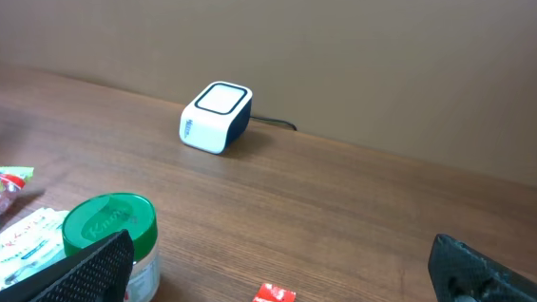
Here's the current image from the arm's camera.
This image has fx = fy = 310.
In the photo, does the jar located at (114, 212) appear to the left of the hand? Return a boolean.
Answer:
true
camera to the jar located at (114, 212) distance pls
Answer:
about 24.6 cm
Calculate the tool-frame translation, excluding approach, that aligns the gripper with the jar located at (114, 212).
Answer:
left 13.5 cm, then down 8.8 cm
